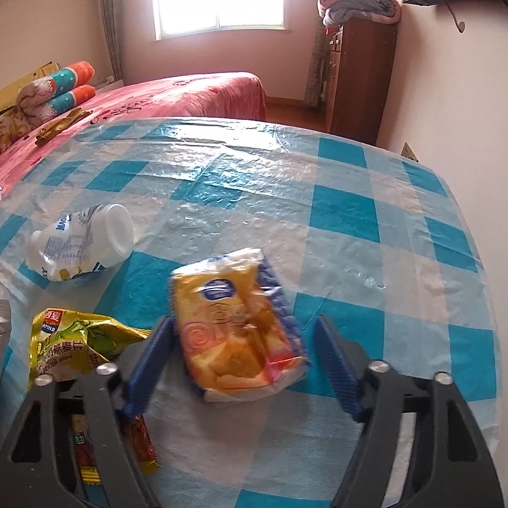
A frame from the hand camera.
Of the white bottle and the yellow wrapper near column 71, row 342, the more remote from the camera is the white bottle.
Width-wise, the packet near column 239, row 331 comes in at 5.4 centimeters.
